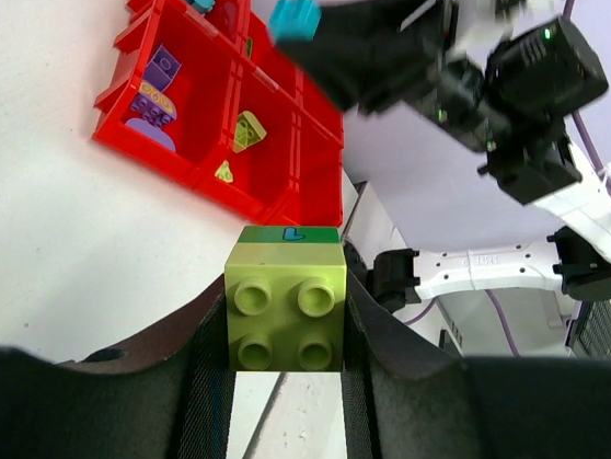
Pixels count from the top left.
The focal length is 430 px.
### For the red tray at (127, 80), what's the left/right correction for the gripper? A rough figure will do.
7 inches to the left

### Am I, at my fingertips, closer than 0.88 inches to the lime-green lego at (287, 308)?
nope

### Determine the axial distance between the fingertips and the red tray at (127, 80). A rough figure will do.
11 inches

